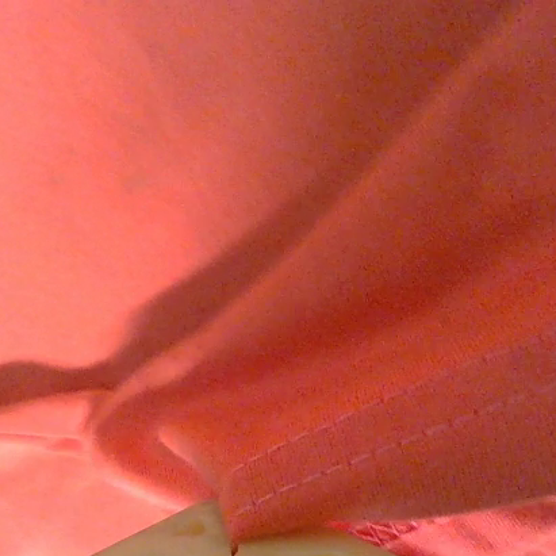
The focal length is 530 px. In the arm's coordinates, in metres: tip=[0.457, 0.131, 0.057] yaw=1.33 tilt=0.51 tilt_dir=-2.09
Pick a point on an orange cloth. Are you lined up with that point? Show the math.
Orange cloth: at (364, 215)
Where the gripper would land: (308, 428)
Error right in the image ~ 0.011 m
Error up in the image ~ 0.051 m
Image right, in the arm's axes = (cos(yaw), sin(yaw)) = (cos(1.33), sin(1.33)) = (0.238, 0.971)
Image up, in the arm's axes = (-sin(yaw), cos(yaw)) = (-0.971, 0.238)
Move = error right * image right + error up * image up = 0.011 * (0.238, 0.971) + 0.051 * (-0.971, 0.238) = (-0.047, 0.023) m
Target = tip + move = (0.457, 0.131) + (-0.047, 0.023) = (0.410, 0.154) m
Length of the move = sqrt((-0.047)**2 + 0.023**2) = 0.052 m
Lined up (within 0.02 m)? 0.052 >= 0.02, so no
